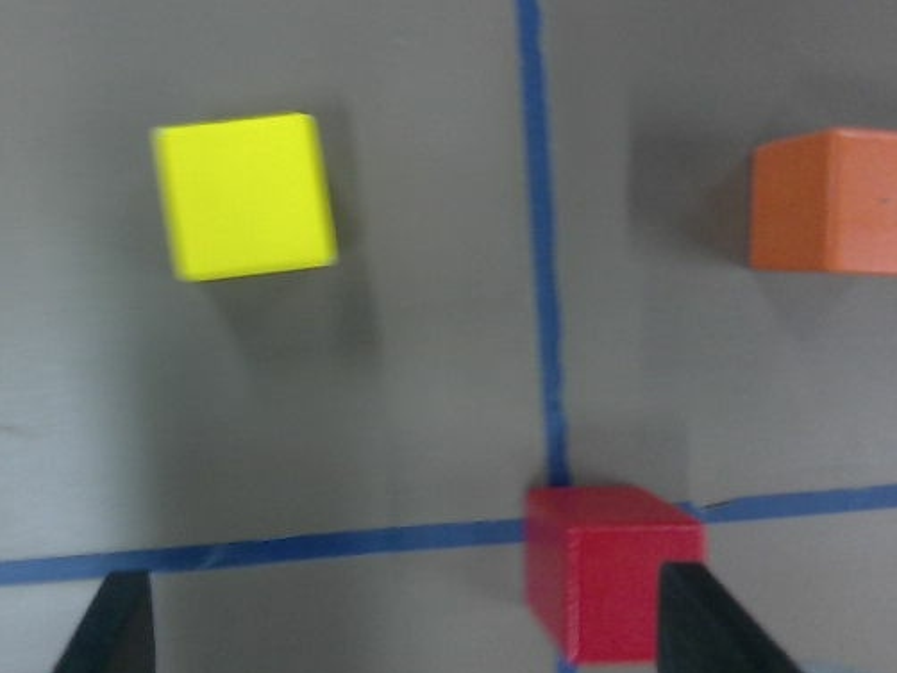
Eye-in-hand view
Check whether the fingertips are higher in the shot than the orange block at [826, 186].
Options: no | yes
no
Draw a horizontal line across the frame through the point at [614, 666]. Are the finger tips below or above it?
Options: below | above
above
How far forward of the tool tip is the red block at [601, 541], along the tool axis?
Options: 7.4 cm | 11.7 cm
11.7 cm
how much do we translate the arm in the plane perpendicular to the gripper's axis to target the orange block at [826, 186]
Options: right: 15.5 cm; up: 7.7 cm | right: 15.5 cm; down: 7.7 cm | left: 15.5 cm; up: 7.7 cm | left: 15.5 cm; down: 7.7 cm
right: 15.5 cm; up: 7.7 cm
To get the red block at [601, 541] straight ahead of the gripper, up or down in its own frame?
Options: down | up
down
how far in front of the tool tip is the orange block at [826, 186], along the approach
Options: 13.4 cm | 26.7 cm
13.4 cm
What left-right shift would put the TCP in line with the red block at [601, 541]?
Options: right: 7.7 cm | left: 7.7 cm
right: 7.7 cm
